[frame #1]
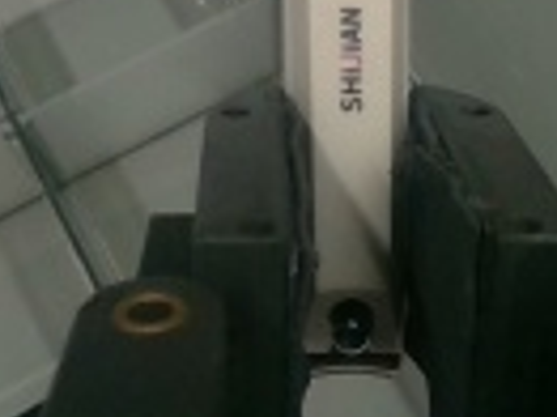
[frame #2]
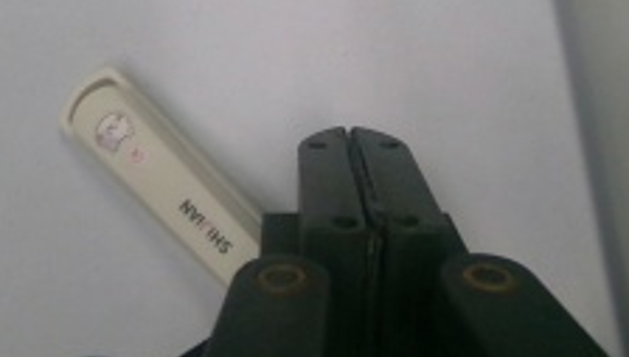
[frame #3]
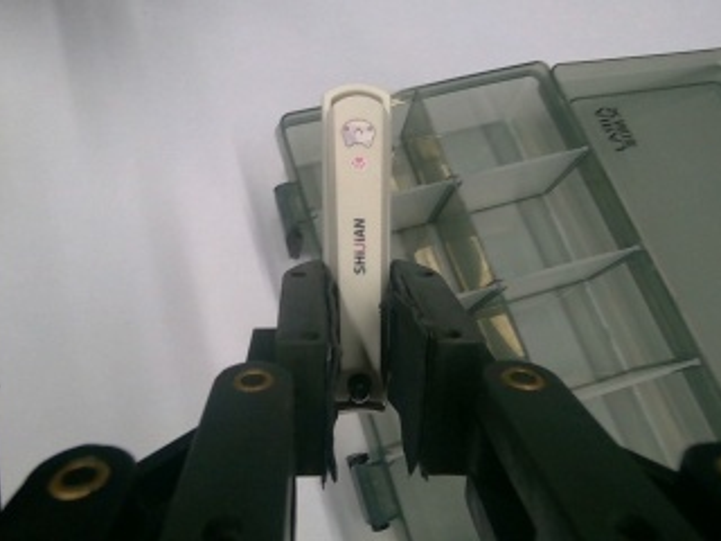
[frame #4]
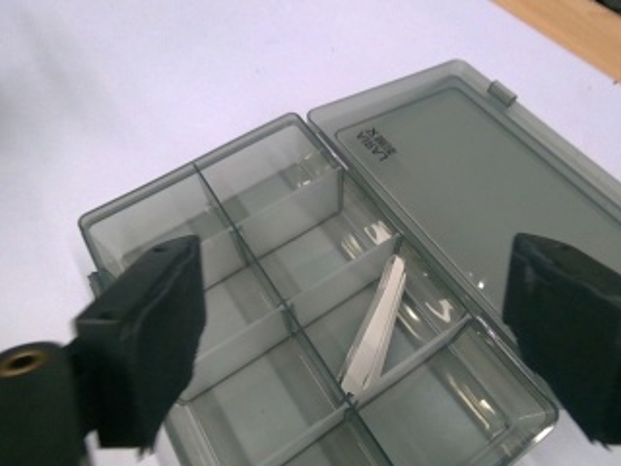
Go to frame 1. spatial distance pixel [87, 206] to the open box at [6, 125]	41 mm
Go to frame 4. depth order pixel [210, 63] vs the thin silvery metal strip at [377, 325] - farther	pixel [210, 63]
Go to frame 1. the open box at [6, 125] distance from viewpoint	187 mm
